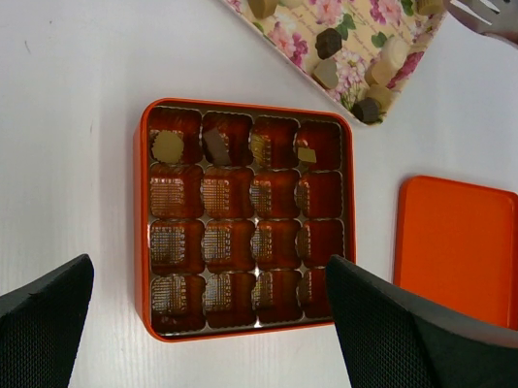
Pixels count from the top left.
the box near 143,230 left/right from fingers: Left 50 mm
the tray near 362,16 L/R of the jaws: Right
jaw tips to the box near 143,230 forward along the gripper's pointing direction: 91 mm
